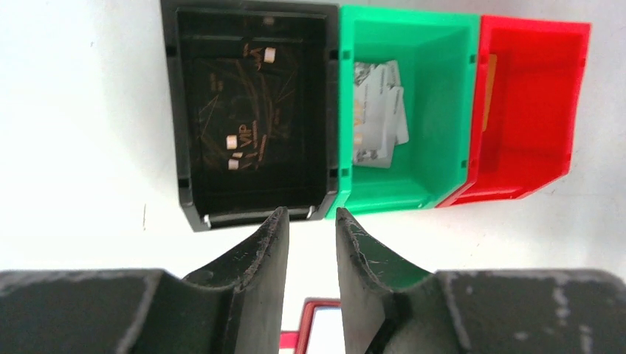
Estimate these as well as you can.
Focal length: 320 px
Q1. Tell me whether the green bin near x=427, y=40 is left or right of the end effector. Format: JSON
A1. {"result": "right"}

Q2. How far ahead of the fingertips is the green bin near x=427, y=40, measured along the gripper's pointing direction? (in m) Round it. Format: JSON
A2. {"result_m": 0.21}

